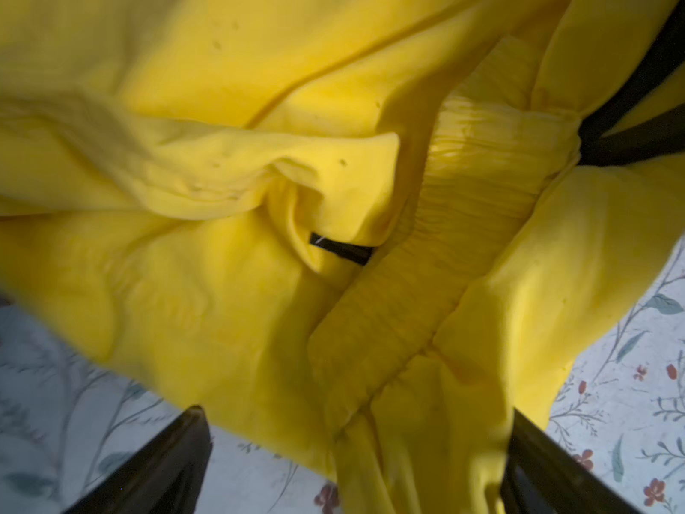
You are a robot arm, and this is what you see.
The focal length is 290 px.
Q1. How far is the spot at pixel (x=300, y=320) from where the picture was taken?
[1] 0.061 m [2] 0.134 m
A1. [2] 0.134 m

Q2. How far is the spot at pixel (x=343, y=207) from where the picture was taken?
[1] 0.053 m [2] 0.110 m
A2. [2] 0.110 m

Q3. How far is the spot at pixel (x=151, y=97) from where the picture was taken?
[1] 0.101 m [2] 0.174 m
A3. [1] 0.101 m

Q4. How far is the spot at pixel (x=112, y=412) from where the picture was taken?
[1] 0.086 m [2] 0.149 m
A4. [2] 0.149 m

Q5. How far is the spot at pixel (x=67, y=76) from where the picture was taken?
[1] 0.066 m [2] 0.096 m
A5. [2] 0.096 m

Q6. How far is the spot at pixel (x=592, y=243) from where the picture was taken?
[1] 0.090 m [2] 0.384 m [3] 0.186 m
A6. [1] 0.090 m

